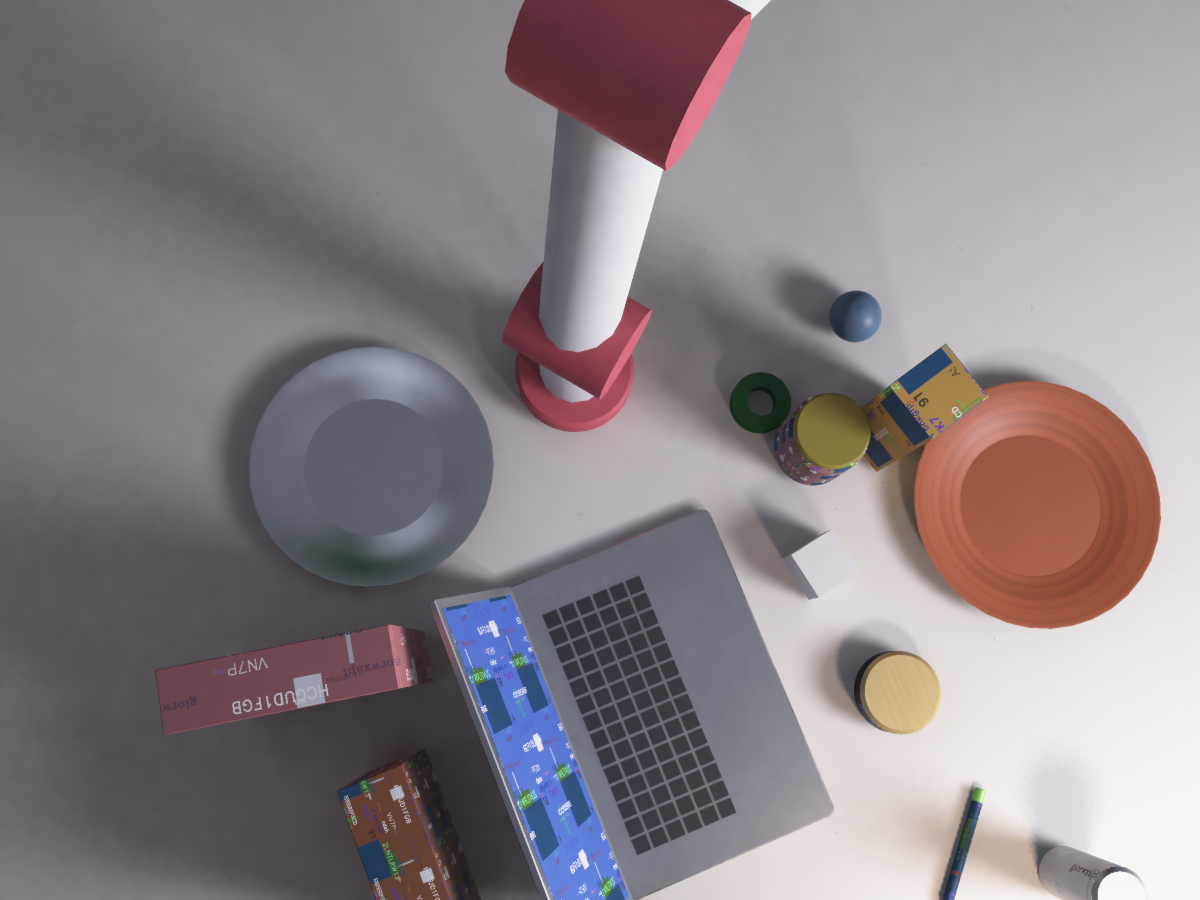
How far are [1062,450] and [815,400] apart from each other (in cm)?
31.6

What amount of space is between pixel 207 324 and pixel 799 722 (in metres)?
0.773

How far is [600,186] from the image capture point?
78.0 centimetres

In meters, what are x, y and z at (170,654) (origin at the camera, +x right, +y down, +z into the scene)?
(-0.451, 0.214, 1.265)

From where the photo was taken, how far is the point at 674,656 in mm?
1271

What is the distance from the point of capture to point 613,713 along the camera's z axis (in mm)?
1258

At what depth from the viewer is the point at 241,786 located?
1245mm

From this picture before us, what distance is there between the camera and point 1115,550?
4.287 ft

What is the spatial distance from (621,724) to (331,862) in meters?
0.328

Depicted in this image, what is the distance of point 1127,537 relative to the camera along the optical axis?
4.288 ft

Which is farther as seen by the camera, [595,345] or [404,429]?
[404,429]

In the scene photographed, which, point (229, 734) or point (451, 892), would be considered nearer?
point (451, 892)

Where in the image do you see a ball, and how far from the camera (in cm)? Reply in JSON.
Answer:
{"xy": [855, 316], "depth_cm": 129.6}

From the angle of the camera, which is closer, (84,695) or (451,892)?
(451,892)

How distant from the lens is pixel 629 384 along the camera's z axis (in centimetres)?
129.7

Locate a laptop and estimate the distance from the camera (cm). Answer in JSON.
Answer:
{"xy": [632, 715], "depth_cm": 125.9}

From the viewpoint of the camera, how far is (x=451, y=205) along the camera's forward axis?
1.360 metres

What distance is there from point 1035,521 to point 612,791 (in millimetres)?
542

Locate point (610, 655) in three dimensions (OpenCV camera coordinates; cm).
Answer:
(1.1, 21.6, 126.8)
